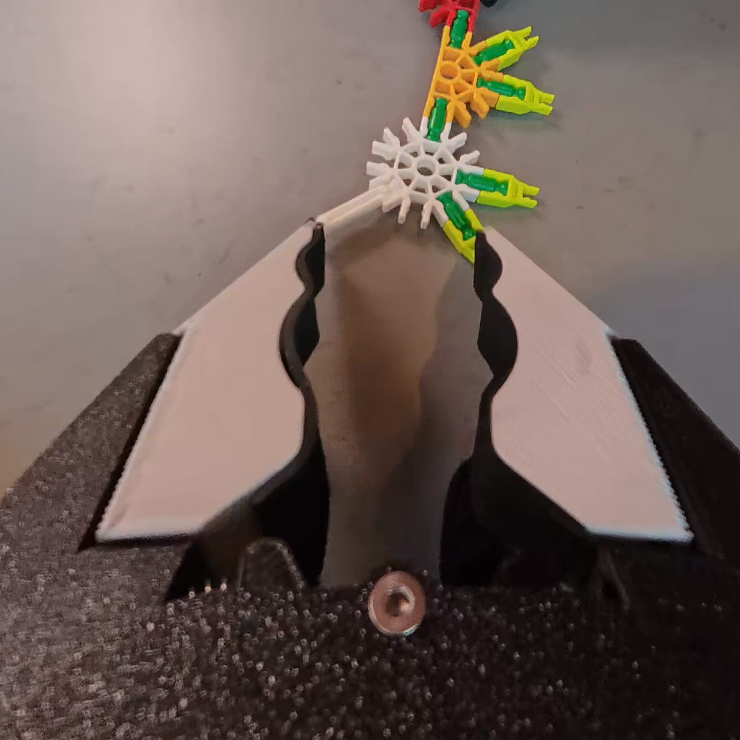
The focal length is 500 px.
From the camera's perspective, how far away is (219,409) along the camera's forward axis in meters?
0.083

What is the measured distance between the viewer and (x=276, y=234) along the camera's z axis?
162mm

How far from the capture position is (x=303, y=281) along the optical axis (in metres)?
0.110

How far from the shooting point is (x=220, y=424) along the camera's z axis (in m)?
0.081

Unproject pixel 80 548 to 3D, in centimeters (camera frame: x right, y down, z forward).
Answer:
(-3.4, 2.0, 6.8)

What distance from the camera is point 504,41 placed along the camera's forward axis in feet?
0.525

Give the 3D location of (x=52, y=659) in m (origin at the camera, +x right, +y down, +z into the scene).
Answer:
(-0.032, 0.028, 0.060)

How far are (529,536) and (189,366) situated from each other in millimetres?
61

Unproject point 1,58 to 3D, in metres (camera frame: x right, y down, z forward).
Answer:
(-0.134, -0.116, 0.176)

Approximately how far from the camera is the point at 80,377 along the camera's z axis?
158mm

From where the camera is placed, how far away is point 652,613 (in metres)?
0.058

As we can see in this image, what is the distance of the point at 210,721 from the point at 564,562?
0.043 meters

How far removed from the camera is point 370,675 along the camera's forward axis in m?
0.053

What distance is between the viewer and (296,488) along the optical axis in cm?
7.5
